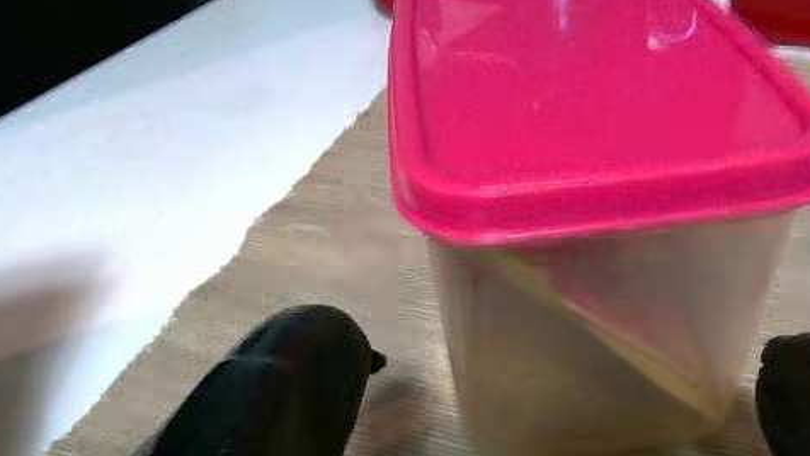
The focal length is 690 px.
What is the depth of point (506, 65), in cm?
11.3
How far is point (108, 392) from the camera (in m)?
0.14
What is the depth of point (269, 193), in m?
0.20
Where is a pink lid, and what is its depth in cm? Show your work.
Location: (577, 97)
Endpoints: (389, 116), (794, 75)
Apparent span = sqrt((794 - 389)^2 + (116 - 75)^2) = 407 px
Physical span: about 6.0 cm
Depth = focal length * physical span / apparent span = 690 * 6.0 / 407 = 10.2 cm
